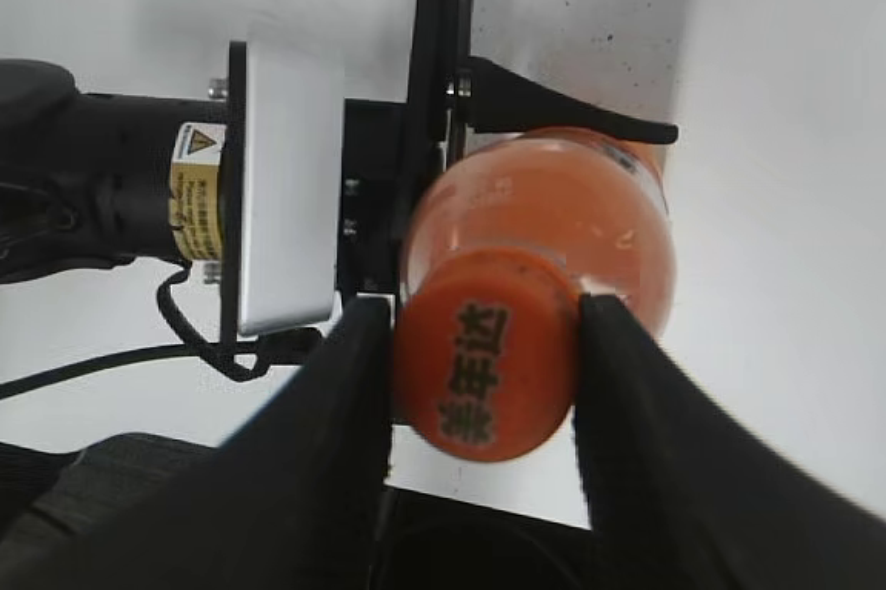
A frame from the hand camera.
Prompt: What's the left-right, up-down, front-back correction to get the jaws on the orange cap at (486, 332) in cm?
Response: 0.0 left, 1.1 up, 1.1 back

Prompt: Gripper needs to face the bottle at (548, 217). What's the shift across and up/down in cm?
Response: 1.2 right, 1.0 up

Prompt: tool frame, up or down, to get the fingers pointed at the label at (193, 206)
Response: down

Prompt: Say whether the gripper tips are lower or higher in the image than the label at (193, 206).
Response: lower

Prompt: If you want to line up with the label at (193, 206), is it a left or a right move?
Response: left

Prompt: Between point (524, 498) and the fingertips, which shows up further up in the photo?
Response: the fingertips

